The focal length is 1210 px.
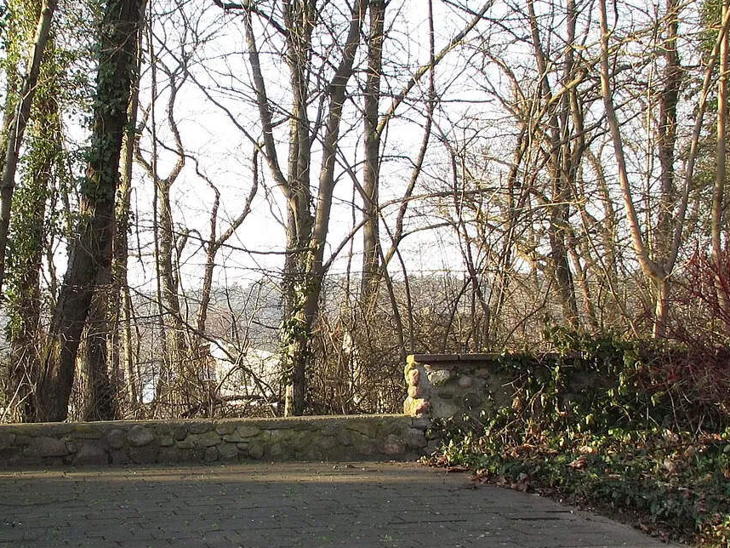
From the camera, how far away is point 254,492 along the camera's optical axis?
8.85 m

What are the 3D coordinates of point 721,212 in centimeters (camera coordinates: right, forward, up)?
(298, 1071, 51)

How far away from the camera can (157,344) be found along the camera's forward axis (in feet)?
41.2

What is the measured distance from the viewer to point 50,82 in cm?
1320

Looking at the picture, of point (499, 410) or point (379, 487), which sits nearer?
point (379, 487)

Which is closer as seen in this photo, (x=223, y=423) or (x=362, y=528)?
(x=362, y=528)

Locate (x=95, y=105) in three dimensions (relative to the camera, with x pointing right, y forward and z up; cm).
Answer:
(-295, 1310, 184)

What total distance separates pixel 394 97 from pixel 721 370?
19.5 ft

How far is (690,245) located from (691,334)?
9.34ft

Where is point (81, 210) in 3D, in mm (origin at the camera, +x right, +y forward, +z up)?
(-3091, 12975, 691)

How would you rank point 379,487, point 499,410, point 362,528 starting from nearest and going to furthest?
point 362,528
point 379,487
point 499,410

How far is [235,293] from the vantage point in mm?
13422

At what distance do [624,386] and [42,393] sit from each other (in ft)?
19.2

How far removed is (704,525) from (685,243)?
224 inches

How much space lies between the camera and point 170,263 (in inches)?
533

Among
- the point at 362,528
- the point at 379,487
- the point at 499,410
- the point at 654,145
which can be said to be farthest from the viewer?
the point at 654,145

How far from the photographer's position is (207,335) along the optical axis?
496 inches

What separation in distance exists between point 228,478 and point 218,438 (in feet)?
3.78

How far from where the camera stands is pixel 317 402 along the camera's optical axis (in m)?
12.9

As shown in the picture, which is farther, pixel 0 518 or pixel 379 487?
pixel 379 487

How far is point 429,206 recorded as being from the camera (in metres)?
14.4

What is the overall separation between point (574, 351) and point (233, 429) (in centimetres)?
303

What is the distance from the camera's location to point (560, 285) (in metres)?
13.0
